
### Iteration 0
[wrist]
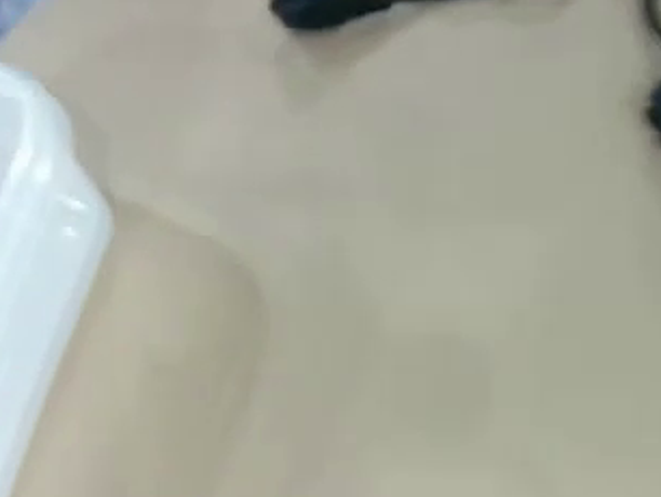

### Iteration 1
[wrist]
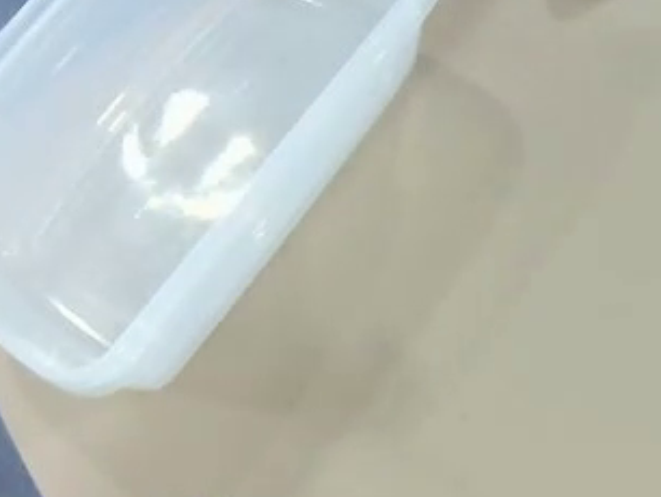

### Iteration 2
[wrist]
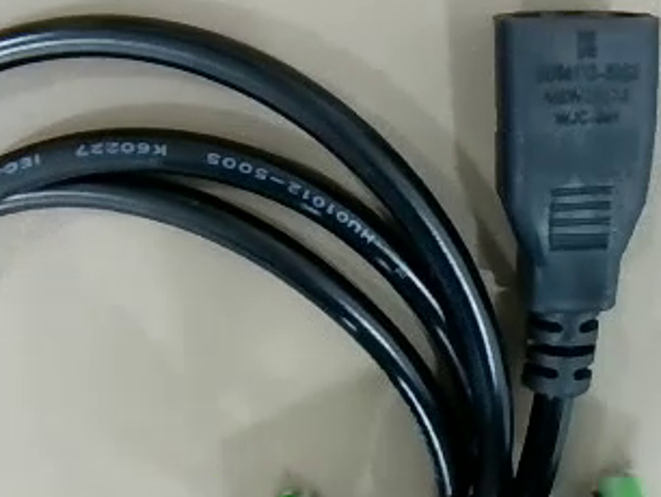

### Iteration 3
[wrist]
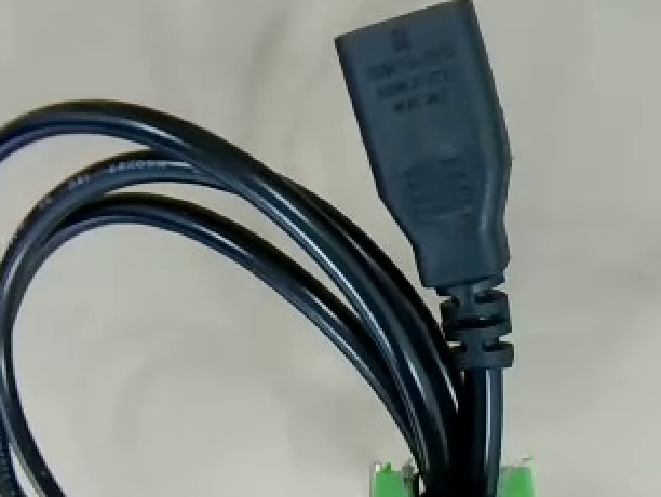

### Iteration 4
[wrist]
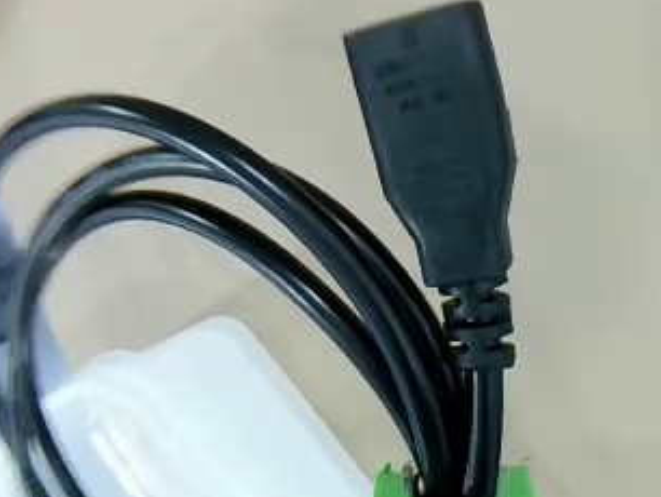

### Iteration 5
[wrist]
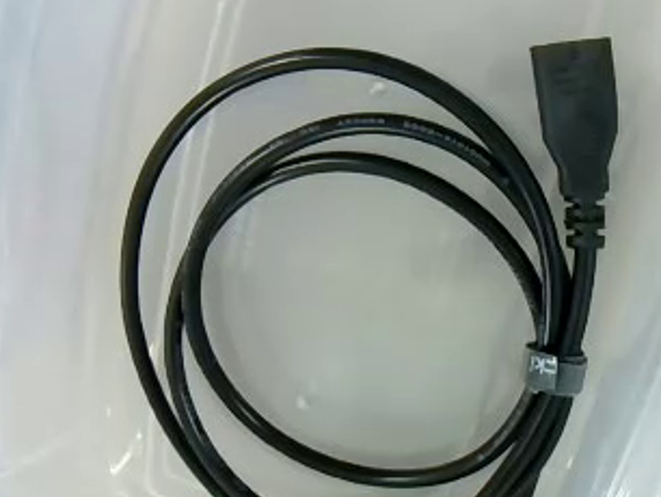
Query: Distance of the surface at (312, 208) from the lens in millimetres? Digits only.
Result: 261
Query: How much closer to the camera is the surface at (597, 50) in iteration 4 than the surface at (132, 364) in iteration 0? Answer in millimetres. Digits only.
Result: 66
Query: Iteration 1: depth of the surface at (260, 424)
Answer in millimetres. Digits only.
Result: 464
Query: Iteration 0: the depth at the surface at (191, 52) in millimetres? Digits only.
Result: 435
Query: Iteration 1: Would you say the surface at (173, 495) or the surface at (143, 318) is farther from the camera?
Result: surface at (173, 495)
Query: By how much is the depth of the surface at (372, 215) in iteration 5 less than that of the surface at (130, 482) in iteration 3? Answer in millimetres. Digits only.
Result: 76
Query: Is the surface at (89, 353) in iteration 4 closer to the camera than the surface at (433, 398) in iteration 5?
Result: No.
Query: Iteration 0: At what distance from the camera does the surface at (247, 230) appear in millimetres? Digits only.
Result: 398
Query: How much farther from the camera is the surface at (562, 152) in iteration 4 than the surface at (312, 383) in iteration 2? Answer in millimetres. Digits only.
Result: 210
